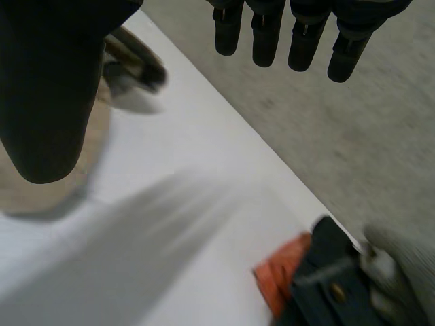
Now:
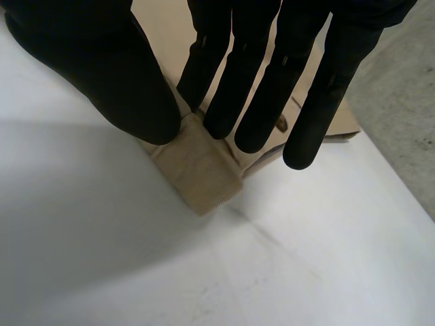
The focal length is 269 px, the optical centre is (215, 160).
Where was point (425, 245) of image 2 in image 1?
[262, 180]
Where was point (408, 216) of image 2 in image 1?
[253, 162]
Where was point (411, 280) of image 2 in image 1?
[233, 206]
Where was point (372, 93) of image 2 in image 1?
[226, 68]
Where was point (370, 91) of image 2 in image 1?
[224, 66]
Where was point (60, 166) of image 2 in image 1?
out of view
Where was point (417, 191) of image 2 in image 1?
[269, 140]
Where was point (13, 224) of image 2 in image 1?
out of view
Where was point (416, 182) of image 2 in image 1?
[268, 133]
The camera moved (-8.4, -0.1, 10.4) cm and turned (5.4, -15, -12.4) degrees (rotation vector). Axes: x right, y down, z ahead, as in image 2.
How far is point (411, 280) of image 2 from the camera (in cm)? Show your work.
Same point in image 1: (233, 206)
Lens distortion: small
With the camera's turn undone = (233, 206) rotated by (-5.4, 15, 12.4) degrees = (293, 247)
Disparity in x = 293 - 411 = -118 px
Pixels from centre = 293 - 215 = 78 px
Depth = (focal length · move right - pixels from centre · move ahead) / disparity = (269 · (-8.4) - 78 · 10.4) / (-118) = (-2259.6 - 811.2) / (-118) = -3070.8 / (-118) = 26.0 cm
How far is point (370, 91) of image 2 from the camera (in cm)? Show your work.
Same point in image 1: (224, 66)
Lens distortion: small
With the camera's turn undone = (224, 66) rotated by (-5.4, 15, 12.4) degrees = (313, 101)
Disparity in x = 313 - 370 = -57 px
Pixels from centre = 313 - 215 = 98 px
Depth = (focal length · move right - pixels from centre · move ahead) / disparity = (269 · (-8.4) - 98 · 10.4) / (-57) = (-2259.6 - 1019.2) / (-57) = -3278.8 / (-57) = 57.5 cm
